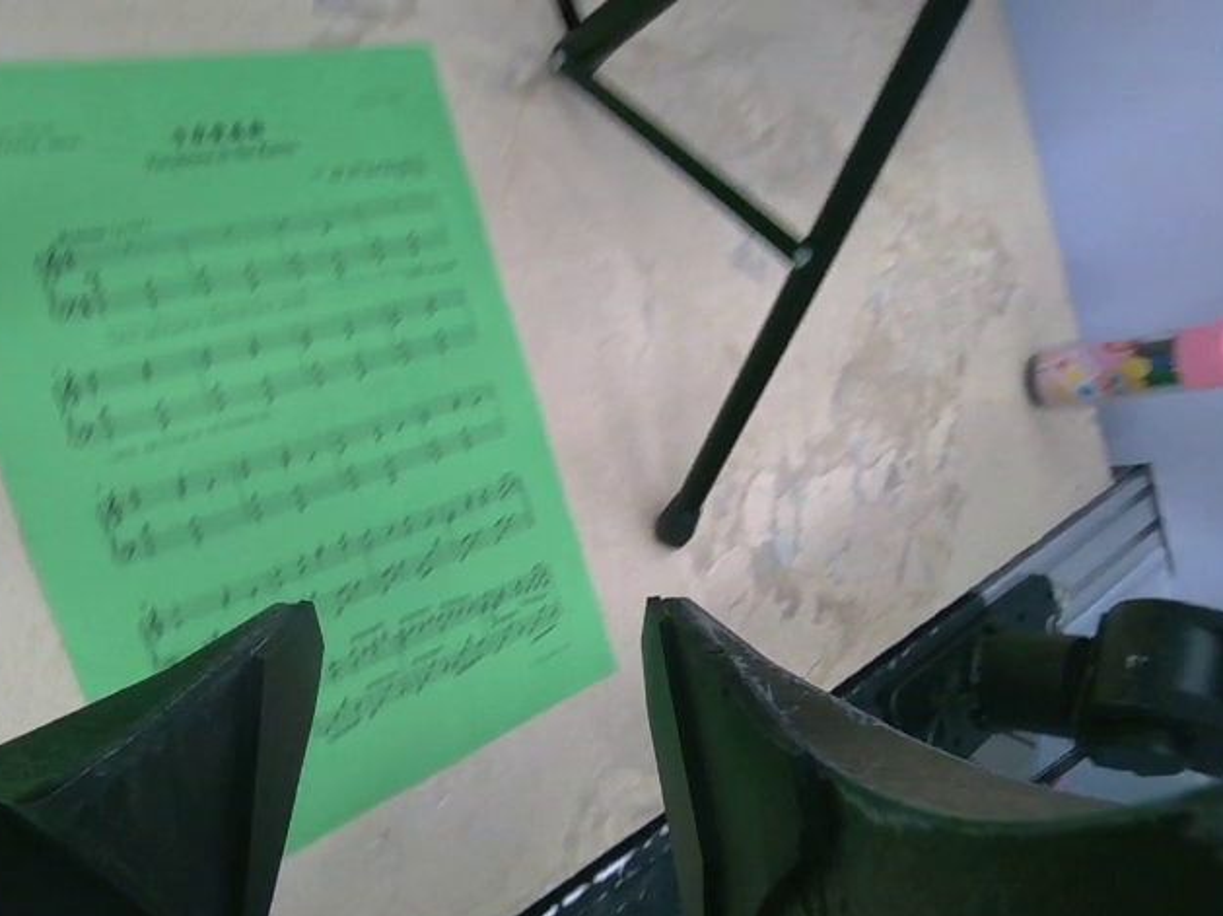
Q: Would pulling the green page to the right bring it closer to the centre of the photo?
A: yes
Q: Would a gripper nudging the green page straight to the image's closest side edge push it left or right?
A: left
